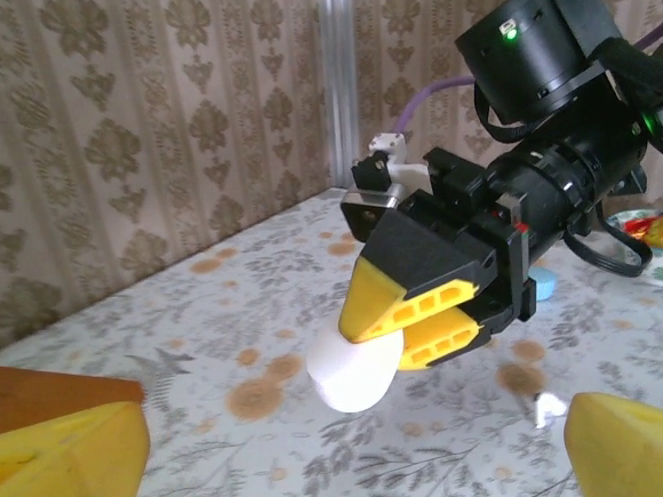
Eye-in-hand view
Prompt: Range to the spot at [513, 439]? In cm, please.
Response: 30.7 centimeters

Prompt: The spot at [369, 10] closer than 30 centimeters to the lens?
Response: no

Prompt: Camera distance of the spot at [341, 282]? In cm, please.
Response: 52.7 centimeters

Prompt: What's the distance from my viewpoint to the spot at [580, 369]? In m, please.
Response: 0.364 meters

